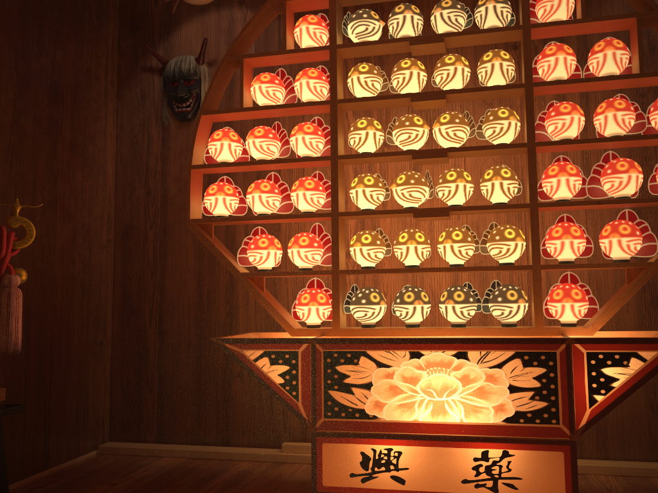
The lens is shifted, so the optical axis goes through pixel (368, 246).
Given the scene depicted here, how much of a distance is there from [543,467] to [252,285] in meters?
1.22

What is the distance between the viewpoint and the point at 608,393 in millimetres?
1801

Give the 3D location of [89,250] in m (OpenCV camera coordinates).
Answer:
(-1.40, 0.02, 2.85)

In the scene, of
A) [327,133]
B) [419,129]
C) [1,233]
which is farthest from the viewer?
[327,133]

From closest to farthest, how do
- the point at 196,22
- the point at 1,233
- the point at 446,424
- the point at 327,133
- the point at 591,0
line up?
the point at 1,233
the point at 446,424
the point at 327,133
the point at 591,0
the point at 196,22

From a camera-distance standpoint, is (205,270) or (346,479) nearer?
(346,479)

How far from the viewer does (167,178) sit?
9.89ft

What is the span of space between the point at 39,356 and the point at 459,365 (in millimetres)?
1862

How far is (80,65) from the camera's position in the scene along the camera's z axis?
111 inches

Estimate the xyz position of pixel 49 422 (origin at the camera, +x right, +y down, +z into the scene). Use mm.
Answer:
(-1436, 790, 2552)

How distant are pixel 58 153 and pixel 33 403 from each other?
1139 mm

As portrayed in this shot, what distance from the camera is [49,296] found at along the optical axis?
8.47 ft

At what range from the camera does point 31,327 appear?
8.11 ft

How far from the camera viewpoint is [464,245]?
6.73ft

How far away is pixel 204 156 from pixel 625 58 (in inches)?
65.7

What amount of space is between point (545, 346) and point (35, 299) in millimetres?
2145

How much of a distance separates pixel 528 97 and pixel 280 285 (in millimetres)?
1483

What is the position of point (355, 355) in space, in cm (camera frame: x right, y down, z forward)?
(-5, 38, 197)

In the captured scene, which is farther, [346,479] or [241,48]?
[241,48]

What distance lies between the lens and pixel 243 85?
2283mm

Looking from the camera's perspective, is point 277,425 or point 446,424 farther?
point 277,425

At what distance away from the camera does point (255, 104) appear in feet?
9.67

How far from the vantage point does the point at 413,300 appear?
6.77 ft
